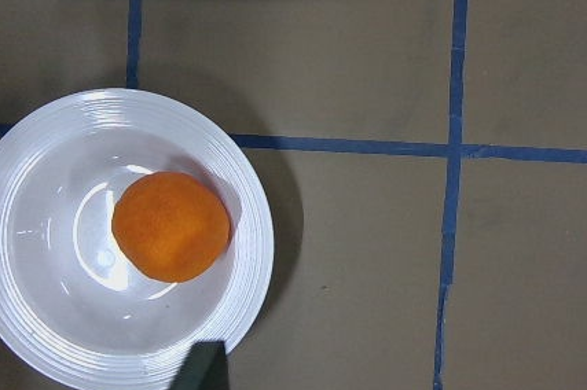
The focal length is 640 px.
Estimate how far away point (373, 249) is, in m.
0.489
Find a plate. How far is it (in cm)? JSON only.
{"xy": [101, 327], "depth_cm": 48.0}
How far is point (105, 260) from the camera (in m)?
0.486
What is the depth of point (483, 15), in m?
0.478
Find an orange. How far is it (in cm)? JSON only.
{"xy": [171, 224], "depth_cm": 42.4}
